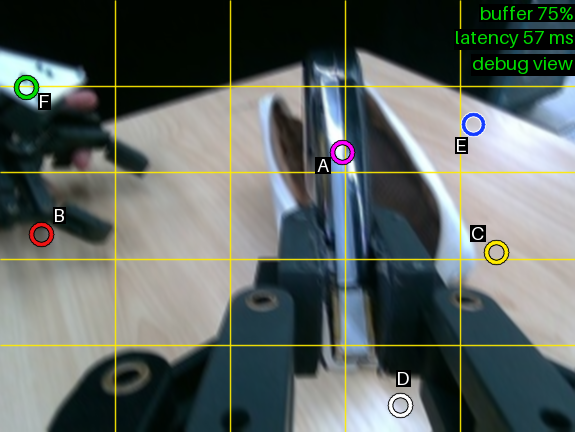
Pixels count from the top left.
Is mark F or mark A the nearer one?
mark A
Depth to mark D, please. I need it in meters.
0.228m
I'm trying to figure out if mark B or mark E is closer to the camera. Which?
mark B
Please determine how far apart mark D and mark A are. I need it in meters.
0.192m
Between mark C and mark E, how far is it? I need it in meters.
0.208m
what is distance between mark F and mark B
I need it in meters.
0.142m
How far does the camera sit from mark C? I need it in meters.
0.308m
